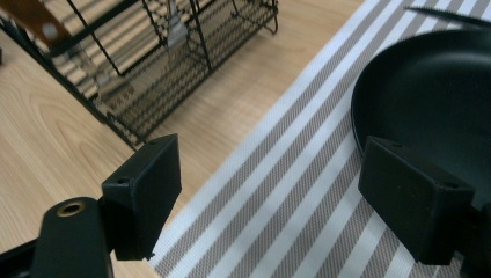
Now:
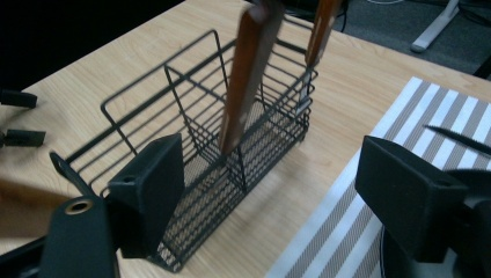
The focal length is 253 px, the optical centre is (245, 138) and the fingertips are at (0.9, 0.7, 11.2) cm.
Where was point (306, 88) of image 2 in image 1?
out of view
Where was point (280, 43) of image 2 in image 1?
out of view
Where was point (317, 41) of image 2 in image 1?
out of view
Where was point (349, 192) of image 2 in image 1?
[323, 72]
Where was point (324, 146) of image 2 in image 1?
[298, 36]
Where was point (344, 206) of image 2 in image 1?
[318, 84]
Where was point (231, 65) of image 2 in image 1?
out of view
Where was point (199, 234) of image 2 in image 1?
[160, 119]
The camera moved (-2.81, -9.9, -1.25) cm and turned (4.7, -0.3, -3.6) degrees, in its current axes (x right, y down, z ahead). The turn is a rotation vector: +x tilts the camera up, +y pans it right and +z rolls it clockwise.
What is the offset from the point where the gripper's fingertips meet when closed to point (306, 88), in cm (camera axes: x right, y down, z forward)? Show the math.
Same point in image 1: out of view, so can't triangulate
Depth ≈ 22.1 cm
Right of the camera = (x - centre x) · depth / focal length = (306 - 245) · 22.1 / 253 = 5.3 cm
Down from the camera = (y - centre y) · depth / focal length = (88 - 138) · 22.1 / 253 = -4.4 cm
Offset = (right, down, depth) - fingertips = (5.3, -4.4, 22.1) - (0.9, 0.7, 11.2) = (4.4, -5.1, 10.9) cm
Between the fingers? no
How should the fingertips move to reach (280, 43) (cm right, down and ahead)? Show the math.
Same point in image 1: out of view, so can't triangulate
Depth ≈ 22.9 cm
Right of the camera ≈ 3.3 cm
Down from the camera ≈ -8.7 cm
Offset = (right, down, depth) - fingertips = (3.3, -8.7, 22.9) - (0.9, 0.7, 11.2) = (2.4, -9.4, 11.7) cm
Between the fingers? no
